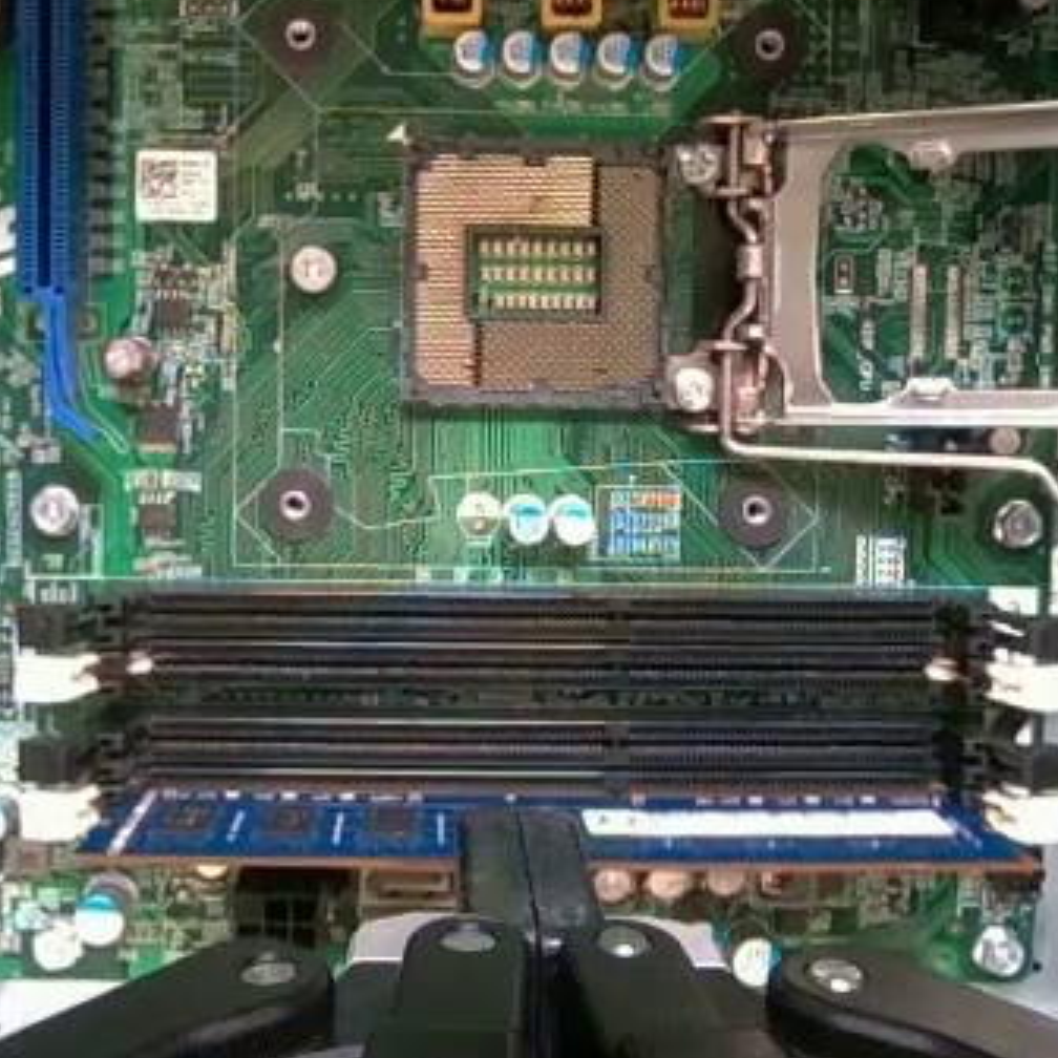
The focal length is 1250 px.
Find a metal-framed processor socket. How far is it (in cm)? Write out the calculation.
Pixel: (521, 269)
Edges: (536, 146), (536, 404)
Size in pixels = 404 − 146 = 258 px
Physical size ≈ 4.1 cm
Distance = focal length × physical size ÷ size in pixels = 1250 × 4.1 ÷ 258 = 19.9 cm
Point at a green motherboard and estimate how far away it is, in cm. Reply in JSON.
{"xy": [335, 388], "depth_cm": 20.2}
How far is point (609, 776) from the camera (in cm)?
19.9
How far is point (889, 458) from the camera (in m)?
0.192
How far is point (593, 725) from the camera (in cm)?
20.0
